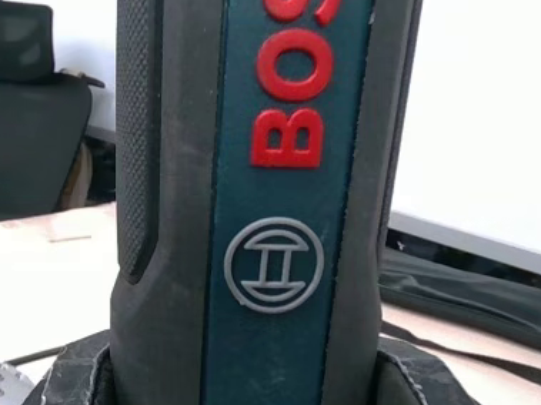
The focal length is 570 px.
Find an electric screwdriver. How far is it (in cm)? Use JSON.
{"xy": [266, 52], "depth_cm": 5.9}
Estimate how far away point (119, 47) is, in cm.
6.8
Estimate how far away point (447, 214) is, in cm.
84.8
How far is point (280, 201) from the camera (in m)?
0.064
